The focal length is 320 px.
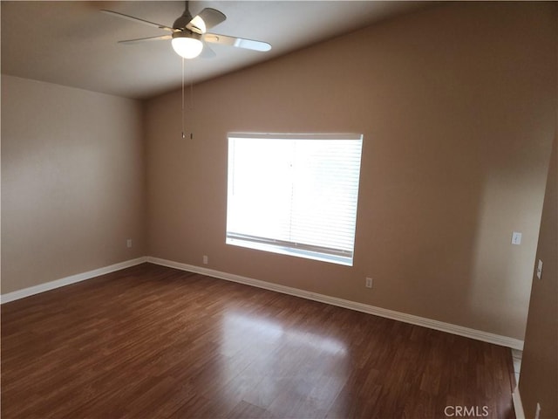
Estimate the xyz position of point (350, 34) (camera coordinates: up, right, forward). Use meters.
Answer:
(1.93, 0.79, 3.58)

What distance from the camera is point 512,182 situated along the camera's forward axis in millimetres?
3027

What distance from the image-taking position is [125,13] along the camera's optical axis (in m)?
2.58

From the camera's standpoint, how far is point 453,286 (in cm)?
334

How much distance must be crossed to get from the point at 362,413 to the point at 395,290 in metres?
1.65

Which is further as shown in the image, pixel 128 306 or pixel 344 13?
pixel 128 306

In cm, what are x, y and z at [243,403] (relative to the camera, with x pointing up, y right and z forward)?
(-135, -24, 225)

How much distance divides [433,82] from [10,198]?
467cm

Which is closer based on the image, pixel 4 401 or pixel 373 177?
pixel 4 401

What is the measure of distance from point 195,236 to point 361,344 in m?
2.84

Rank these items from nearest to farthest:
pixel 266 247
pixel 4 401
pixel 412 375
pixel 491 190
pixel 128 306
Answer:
pixel 4 401 → pixel 412 375 → pixel 491 190 → pixel 128 306 → pixel 266 247

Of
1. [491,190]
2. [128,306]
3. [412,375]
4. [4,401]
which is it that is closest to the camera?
[4,401]

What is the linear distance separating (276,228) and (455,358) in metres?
2.42

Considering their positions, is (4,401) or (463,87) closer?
(4,401)

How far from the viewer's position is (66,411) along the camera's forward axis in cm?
212

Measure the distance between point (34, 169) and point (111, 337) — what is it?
2205 millimetres

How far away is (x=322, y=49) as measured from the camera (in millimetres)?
3734

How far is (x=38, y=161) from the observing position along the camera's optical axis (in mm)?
3789

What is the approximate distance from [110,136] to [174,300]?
2.52 meters

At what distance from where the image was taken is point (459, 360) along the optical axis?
288 centimetres

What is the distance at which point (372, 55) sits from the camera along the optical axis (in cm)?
350

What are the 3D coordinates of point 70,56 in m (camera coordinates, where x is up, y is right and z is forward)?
(1.50, -2.04, 3.17)

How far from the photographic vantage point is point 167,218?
5.08 metres
